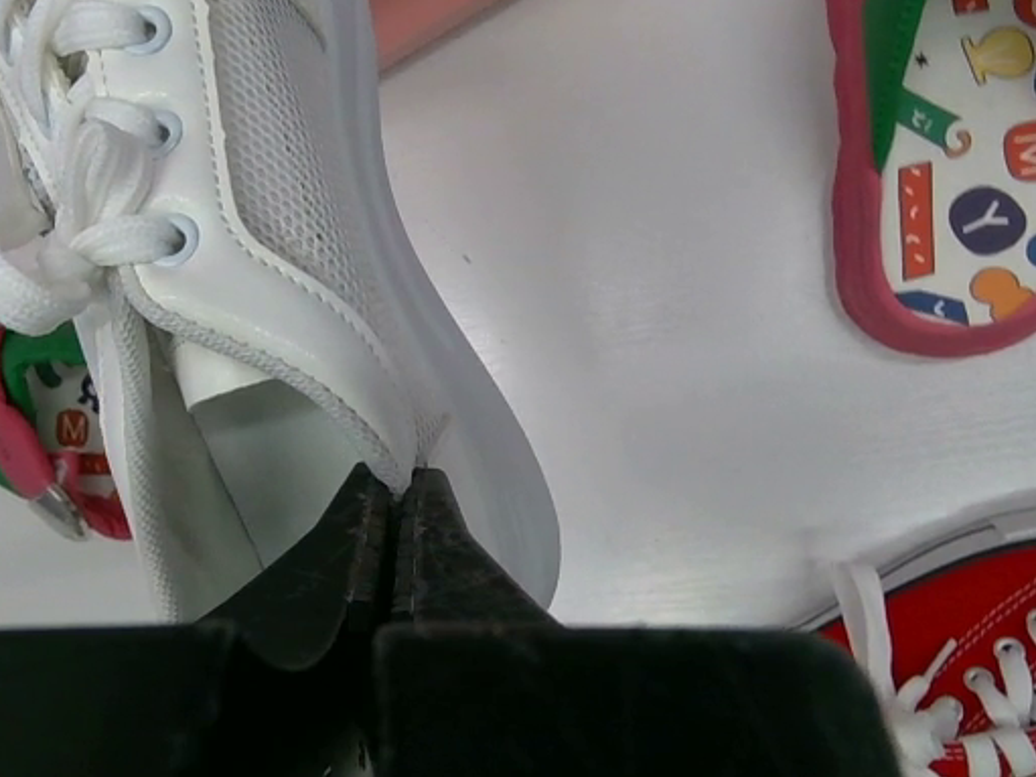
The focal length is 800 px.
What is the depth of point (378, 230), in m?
0.148
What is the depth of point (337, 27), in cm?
15.1
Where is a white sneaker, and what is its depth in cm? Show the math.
Position in the image: (173, 39)
Opposite edges: (21, 330), (389, 196)
Span in the image = √((389 - 21)² + (330 - 196)²) = 392 px
Real span ≈ 7.0 cm
Distance = focal length · real span / span in the image = 800 · 7.0 / 392 = 14.3 cm
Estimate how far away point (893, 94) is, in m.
0.287
